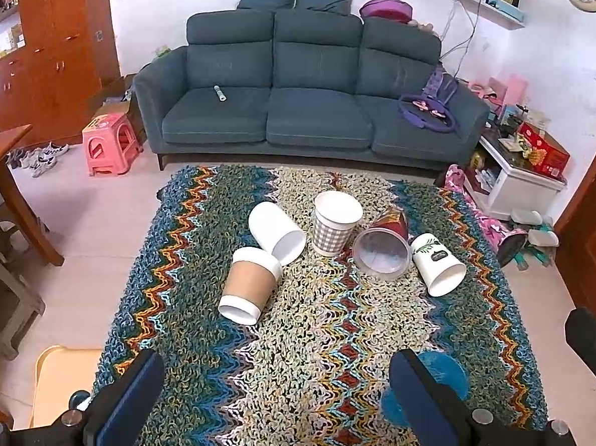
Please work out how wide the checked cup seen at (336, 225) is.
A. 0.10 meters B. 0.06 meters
B

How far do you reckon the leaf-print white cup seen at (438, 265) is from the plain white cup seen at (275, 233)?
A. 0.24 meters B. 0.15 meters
A

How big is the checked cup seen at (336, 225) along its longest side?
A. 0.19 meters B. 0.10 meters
B

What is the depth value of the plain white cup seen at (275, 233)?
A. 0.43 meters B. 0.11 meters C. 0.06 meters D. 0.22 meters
A

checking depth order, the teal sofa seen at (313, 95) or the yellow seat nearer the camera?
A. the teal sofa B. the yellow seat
B

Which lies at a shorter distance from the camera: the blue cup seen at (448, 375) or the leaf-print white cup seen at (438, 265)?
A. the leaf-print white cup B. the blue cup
B

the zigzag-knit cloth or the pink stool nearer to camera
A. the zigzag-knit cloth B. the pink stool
A

